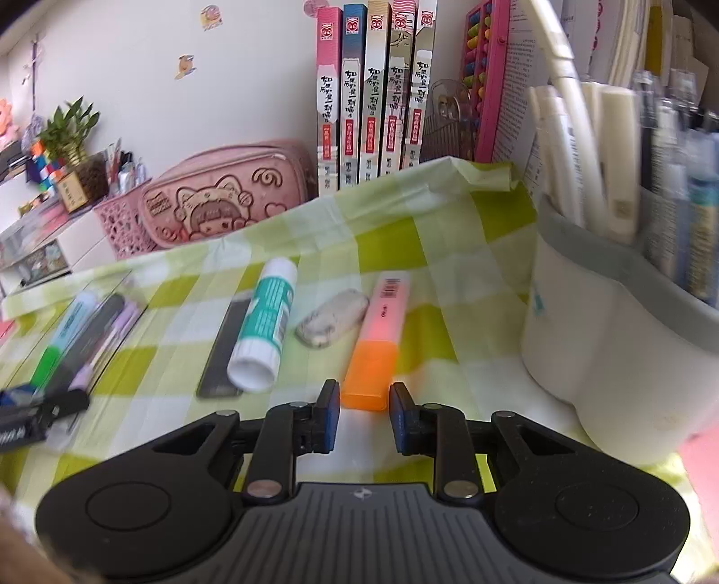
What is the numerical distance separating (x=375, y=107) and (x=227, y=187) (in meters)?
0.20

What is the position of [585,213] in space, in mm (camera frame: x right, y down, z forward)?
(89, -39, 107)

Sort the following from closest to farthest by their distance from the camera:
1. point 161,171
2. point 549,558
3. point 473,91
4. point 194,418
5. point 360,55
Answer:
point 549,558, point 194,418, point 360,55, point 473,91, point 161,171

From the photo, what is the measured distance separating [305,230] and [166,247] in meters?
0.23

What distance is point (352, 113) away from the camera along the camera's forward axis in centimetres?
23.9

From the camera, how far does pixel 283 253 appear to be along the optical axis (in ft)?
1.06

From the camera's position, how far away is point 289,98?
36.4cm

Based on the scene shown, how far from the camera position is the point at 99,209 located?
1.190 ft

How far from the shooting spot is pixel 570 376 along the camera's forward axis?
13.4 centimetres

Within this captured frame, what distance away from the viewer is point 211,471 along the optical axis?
0.204 ft

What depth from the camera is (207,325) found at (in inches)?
9.93

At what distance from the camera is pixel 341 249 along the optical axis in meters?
0.31

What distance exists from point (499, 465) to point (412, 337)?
13.3 cm

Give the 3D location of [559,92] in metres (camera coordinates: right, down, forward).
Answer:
(0.078, -0.087, 0.093)

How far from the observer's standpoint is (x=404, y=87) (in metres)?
0.22

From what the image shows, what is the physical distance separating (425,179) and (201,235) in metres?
0.28

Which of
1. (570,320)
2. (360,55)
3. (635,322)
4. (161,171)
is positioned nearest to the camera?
(635,322)

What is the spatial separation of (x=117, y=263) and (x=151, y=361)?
195 millimetres

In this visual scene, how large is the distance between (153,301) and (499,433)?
1.118 feet

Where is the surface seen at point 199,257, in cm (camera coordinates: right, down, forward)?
(-18.4, -6.2, 34.4)

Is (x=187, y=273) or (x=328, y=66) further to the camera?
(x=187, y=273)

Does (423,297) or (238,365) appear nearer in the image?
(238,365)

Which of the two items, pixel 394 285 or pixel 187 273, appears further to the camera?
pixel 187 273
